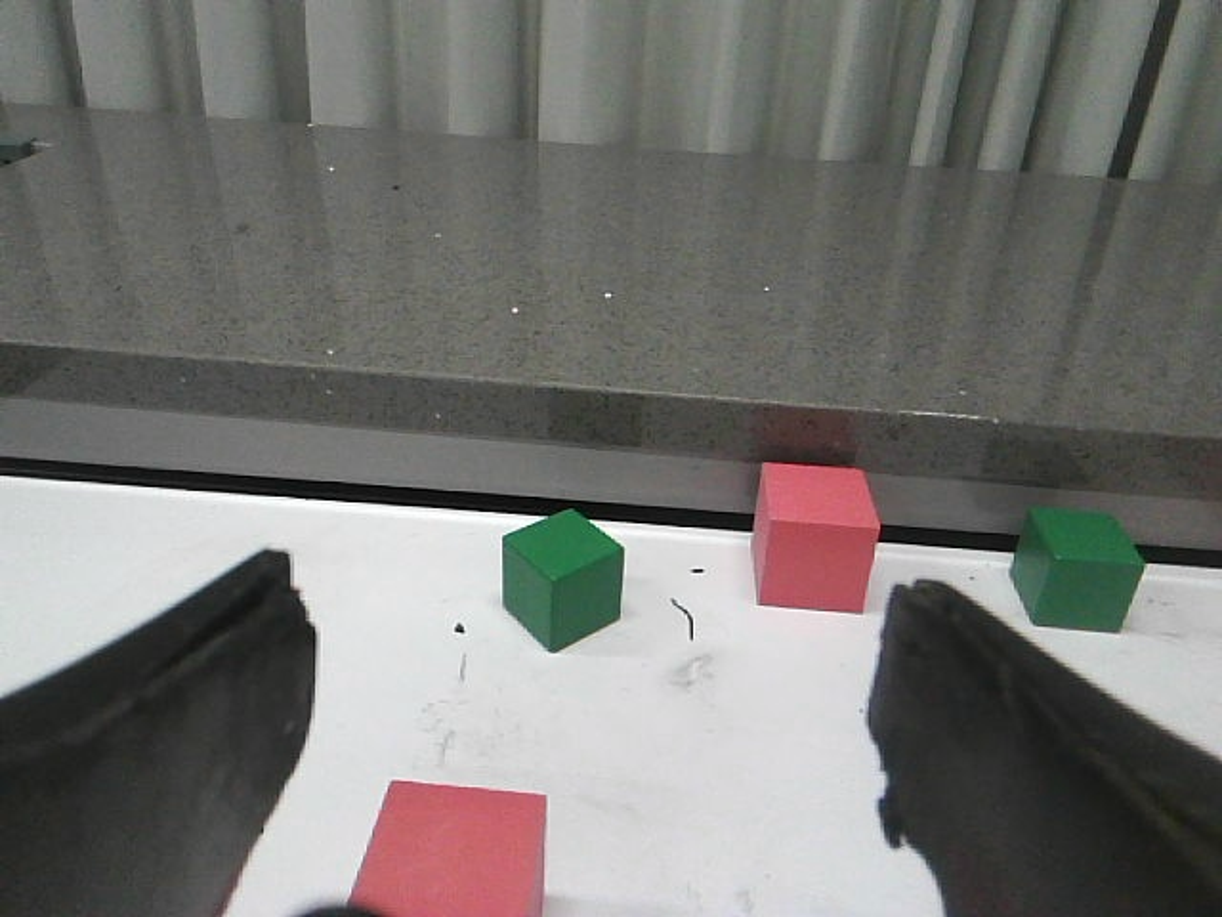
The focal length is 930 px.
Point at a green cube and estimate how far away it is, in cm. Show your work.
Position in the image: (1079, 566)
Edge pixels: (1071, 627), (1083, 511)
Span in pixels = sqrt((1083 - 1071)^2 + (627 - 511)^2) = 117 px
Actual span ≈ 6.6 cm
Distance = focal length * actual span / span in pixels = 930 * 6.6 / 117 = 52.5 cm
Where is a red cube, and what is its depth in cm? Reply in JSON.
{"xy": [816, 537], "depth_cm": 51.1}
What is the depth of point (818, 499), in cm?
52.6
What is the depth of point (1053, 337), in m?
0.664
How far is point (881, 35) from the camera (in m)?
1.071
